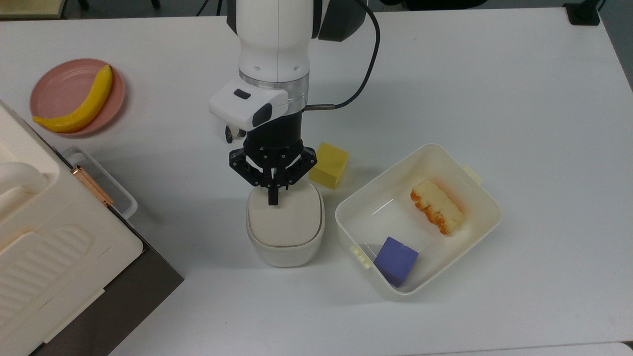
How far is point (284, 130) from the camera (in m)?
0.567
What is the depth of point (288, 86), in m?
0.519
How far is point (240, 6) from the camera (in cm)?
47.6
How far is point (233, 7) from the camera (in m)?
0.521
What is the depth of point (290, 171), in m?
0.666
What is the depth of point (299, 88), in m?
0.532
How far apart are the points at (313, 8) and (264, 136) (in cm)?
17.0
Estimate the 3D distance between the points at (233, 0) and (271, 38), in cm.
8.5
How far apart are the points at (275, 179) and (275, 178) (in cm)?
0.3
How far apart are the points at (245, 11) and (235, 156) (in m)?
0.215
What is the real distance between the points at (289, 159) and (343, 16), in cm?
20.6
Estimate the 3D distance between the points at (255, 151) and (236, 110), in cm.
11.7
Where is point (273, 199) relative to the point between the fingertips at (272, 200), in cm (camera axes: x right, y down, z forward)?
0.2, -0.4, -0.8
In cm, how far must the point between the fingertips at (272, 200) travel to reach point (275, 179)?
5.6
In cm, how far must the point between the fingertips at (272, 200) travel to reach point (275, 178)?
5.8
